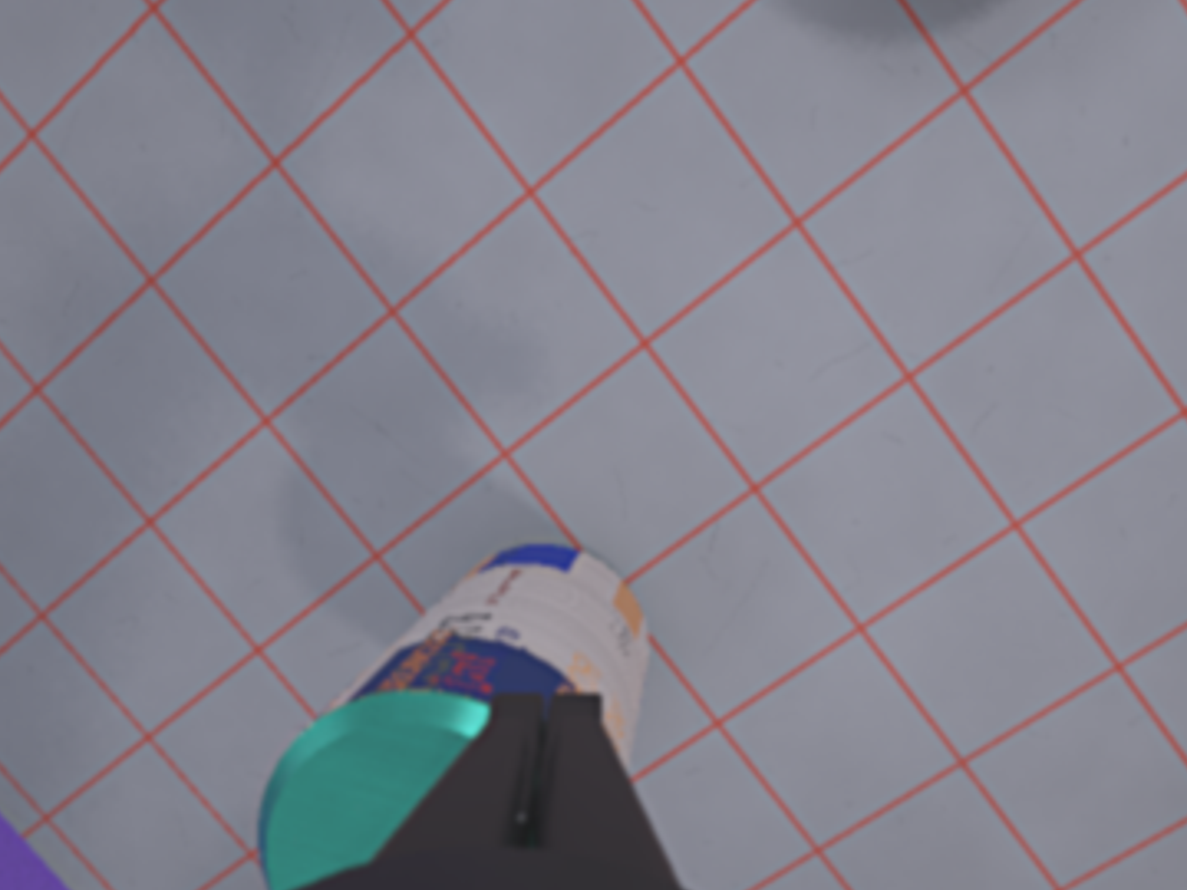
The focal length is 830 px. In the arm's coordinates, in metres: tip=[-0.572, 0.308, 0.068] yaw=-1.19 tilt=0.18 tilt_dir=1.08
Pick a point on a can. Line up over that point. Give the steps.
Can: at (443, 697)
Going straight down, the gripper lands at: (628, 536)
Offset right in the image ~ -0.022 m
Offset up in the image ~ -0.002 m
Image right, in the arm's axes = (cos(yaw), sin(yaw)) = (cos(-1.19), sin(-1.19)) = (0.372, -0.928)
Image up, in the arm's axes = (-sin(yaw), cos(yaw)) = (0.928, 0.372)
Move = offset right * image right + offset up * image up = -0.022 * (0.372, -0.928) + (-0.002) * (0.928, 0.372) = (-0.010, 0.020) m
Goal = tip + move = (-0.572, 0.308) + (-0.010, 0.020) = (-0.582, 0.328) m
Distance to move = sqrt((-0.010)**2 + 0.020**2) = 0.022 m
Lined up before moving (within 0.02 m)? 0.022 >= 0.02, so no
